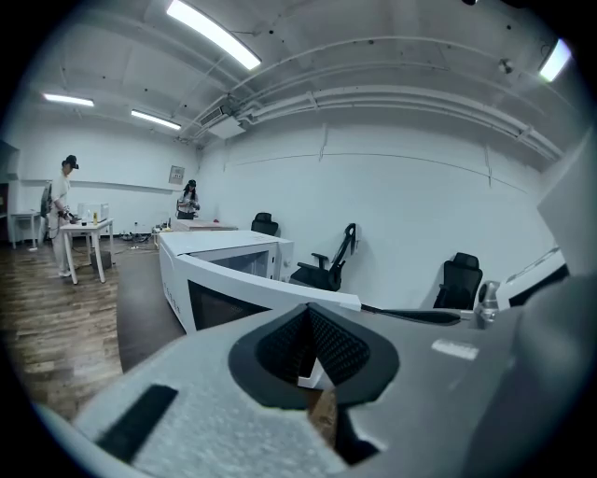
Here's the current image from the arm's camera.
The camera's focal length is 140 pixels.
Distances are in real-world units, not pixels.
**Pixel (416,267) to pixel (390,287), how far? Answer in a sentence.**
In the real scene, pixel (416,267) and pixel (390,287) are separated by 0.42 m, point to point.

**What is the direct line distance between pixel (218,202) and pixel (383,158)? Answer in a sentence.**
A string stretched from pixel (218,202) to pixel (383,158) would measure 3.63 m.

**I'd like the distance from the camera to pixel (390,287). Answer in a sentence.**
From where the picture was taken, pixel (390,287) is about 1.63 m away.

**camera to pixel (383,158) longer than camera to pixel (203,174)? (yes/no)**
No

